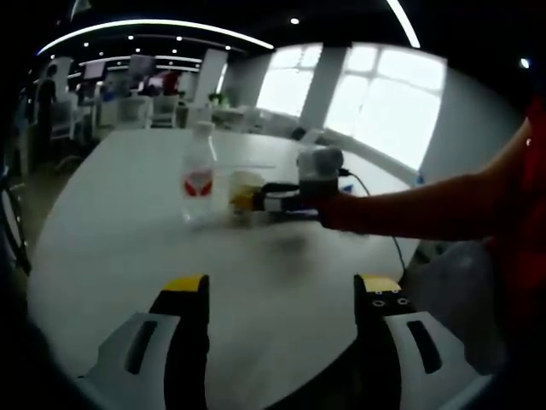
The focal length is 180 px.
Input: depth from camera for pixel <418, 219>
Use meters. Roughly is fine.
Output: 0.20m
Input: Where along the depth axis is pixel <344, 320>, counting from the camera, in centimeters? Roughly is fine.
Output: 21cm
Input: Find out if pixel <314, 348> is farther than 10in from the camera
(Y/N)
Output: N
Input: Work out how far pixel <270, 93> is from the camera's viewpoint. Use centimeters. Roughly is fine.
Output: 383cm
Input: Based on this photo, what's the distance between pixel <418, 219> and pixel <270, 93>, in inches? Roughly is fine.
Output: 177in
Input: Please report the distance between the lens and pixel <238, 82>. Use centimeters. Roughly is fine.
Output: 470cm
